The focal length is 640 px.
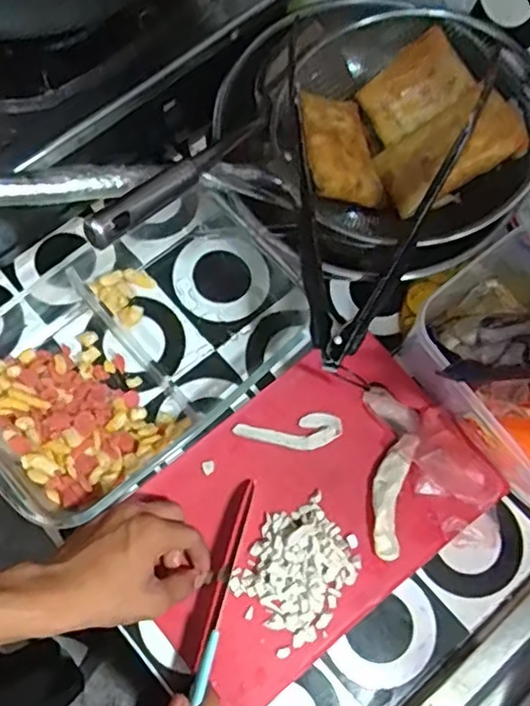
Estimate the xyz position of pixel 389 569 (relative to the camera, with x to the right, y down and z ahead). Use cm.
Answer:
(9.4, 16.4, 48.3)

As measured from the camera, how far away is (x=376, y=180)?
21.09 inches

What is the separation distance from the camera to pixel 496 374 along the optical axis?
1.437 feet

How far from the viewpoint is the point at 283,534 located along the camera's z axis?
48.4 cm

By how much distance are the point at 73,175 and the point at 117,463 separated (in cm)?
20.9

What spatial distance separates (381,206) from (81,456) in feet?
1.033

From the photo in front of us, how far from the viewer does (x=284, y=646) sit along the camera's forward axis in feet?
1.511

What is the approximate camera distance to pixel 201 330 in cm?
55.0

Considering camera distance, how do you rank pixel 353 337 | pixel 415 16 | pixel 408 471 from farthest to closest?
pixel 415 16
pixel 408 471
pixel 353 337

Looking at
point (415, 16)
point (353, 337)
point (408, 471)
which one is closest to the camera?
point (353, 337)

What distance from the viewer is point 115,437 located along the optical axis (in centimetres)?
48.9

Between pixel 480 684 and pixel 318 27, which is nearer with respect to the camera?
pixel 480 684

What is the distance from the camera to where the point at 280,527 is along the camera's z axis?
1.614ft

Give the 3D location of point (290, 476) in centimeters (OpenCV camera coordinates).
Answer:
(2.0, 9.9, 50.7)

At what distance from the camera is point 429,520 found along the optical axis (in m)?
0.497

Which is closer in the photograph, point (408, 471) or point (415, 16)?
point (408, 471)

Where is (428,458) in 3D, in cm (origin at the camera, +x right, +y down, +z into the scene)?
(12.5, 8.2, 49.7)

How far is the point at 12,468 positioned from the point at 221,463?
0.533 ft

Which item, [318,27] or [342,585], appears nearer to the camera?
[342,585]

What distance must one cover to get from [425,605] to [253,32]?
0.472 metres

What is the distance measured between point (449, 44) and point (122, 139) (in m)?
0.277

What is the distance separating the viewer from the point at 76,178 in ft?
1.425

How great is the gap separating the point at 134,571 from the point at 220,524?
3.94 inches
